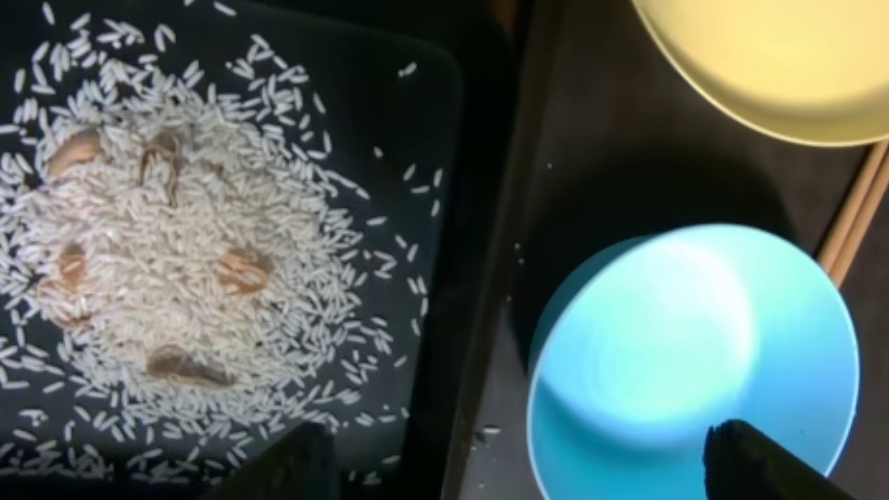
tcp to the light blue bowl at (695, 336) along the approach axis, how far It's 0.136 metres.
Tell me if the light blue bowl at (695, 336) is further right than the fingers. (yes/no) Yes
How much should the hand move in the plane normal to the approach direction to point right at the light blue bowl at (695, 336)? It's 0.072 metres right and 0.076 metres down in the gripper's frame.
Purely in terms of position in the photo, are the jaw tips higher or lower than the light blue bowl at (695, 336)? The jaw tips are lower in the photo.
